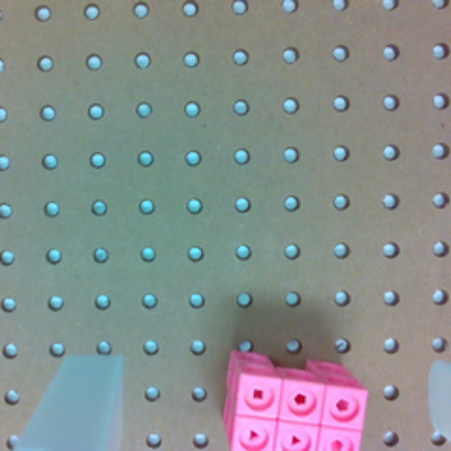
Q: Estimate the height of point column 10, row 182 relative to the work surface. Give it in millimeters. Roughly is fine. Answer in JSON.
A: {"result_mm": 0}
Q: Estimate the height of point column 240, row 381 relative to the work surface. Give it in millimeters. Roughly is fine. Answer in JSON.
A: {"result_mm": 38}
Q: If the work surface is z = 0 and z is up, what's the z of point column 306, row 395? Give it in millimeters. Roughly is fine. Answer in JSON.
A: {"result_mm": 37}
